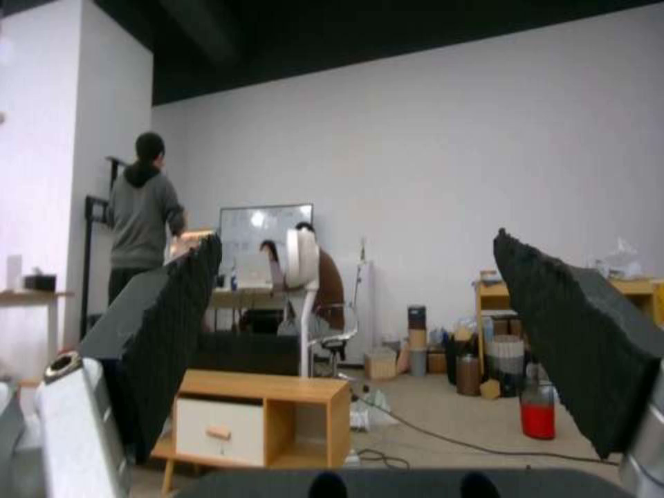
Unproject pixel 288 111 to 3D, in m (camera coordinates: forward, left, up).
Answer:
(4.910, 0.611, 1.521)

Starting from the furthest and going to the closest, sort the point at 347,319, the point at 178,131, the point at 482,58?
the point at 178,131 > the point at 482,58 > the point at 347,319

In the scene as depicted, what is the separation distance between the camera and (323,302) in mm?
2852

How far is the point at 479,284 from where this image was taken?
3215 mm

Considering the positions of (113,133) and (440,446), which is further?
(113,133)

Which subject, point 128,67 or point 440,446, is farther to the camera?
point 128,67

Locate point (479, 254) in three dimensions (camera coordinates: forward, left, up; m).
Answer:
(3.978, -1.759, -0.034)

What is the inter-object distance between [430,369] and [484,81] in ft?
8.810

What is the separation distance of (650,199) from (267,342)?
4.133m

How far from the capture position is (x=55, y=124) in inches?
141.23

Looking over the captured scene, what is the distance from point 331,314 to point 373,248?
1.612m

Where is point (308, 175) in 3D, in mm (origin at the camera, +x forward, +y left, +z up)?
(4746, 309, 797)

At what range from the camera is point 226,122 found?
5214mm

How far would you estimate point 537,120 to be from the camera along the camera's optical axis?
3.892 meters

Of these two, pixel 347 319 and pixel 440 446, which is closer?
pixel 440 446

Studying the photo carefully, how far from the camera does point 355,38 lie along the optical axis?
4.625 meters

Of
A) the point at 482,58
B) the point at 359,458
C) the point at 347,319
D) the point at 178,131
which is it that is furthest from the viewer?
the point at 178,131

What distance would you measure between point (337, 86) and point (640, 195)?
3613mm

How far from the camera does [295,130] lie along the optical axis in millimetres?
4854

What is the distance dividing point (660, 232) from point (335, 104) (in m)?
3.810

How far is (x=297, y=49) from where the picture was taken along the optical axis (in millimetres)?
4887

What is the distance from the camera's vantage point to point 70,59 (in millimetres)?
3596

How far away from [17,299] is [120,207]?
28.85 inches
